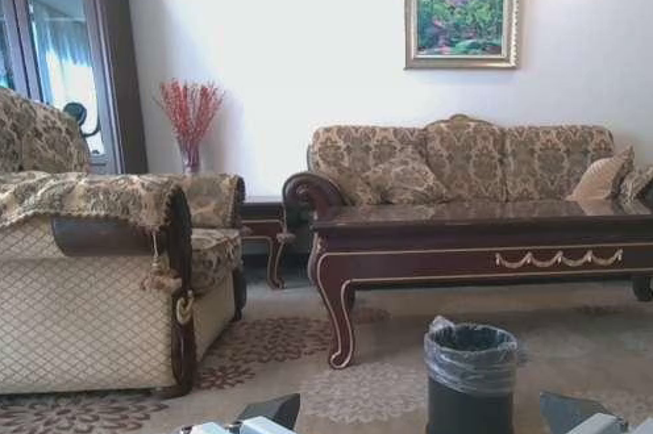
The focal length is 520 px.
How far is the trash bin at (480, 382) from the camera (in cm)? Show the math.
Physical size ≈ 20.6 cm
Opposite edges: (428, 382), (514, 382)
Size in the image = 514 - 428 = 86 px
Depth = focal length × physical size / size in the image = 520 × 20.6 / 86 = 124.6 cm
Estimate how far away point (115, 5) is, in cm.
311.9
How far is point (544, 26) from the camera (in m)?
3.60
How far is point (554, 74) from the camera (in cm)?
367.5
